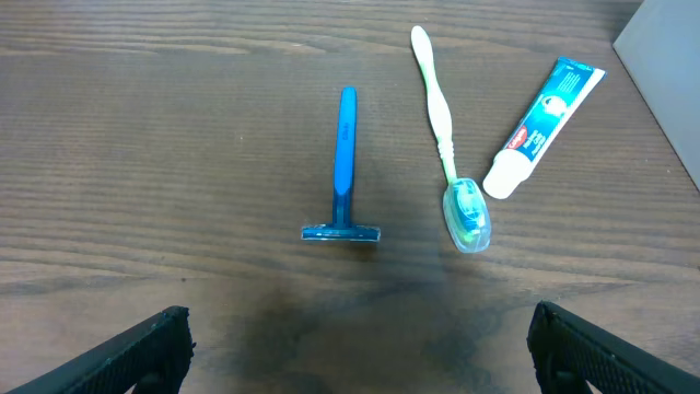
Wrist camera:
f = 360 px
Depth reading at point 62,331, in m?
0.177 m

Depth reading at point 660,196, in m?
0.210 m

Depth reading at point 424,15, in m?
0.299 m

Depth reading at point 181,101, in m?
0.254 m

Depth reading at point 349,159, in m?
0.211 m

